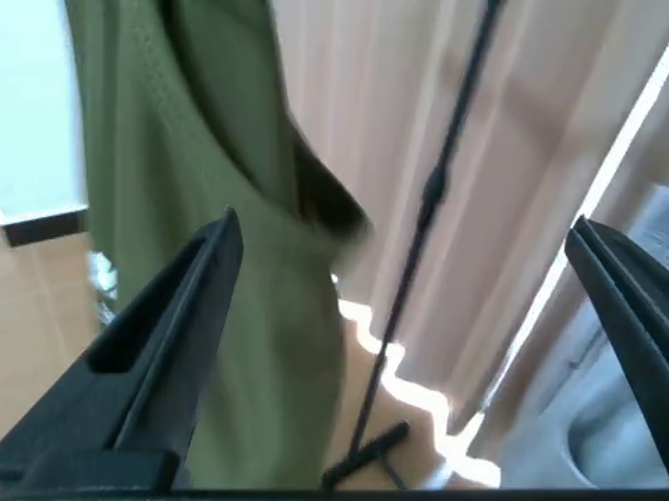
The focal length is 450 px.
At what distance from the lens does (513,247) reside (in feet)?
2.735

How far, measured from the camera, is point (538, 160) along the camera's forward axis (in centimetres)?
73.3

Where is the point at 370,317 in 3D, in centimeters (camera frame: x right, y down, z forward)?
(11.1, 20.6, 136.6)

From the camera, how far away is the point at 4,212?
1.591 metres

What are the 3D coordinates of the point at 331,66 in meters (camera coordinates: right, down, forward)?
(-0.006, -0.442, 1.091)

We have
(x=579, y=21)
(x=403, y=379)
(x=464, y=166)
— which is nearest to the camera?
(x=579, y=21)

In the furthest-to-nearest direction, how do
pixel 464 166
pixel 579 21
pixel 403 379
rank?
pixel 403 379 > pixel 464 166 > pixel 579 21

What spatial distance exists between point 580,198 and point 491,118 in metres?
0.211

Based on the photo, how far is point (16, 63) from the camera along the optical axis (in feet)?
4.580

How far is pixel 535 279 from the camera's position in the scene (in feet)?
2.690

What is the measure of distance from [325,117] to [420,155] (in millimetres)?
341

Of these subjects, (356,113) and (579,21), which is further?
(356,113)

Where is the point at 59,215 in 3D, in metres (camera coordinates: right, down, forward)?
(-0.956, -0.123, 1.661)

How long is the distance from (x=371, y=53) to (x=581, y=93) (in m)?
0.473

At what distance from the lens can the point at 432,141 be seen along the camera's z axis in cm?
90.2

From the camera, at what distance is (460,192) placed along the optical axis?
0.904 meters

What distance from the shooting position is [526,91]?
0.712 metres

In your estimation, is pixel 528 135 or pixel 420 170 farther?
pixel 420 170

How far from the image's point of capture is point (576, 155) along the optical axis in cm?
67.4

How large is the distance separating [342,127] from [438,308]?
510mm

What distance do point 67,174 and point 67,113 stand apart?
21.6cm

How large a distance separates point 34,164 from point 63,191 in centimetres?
12.5
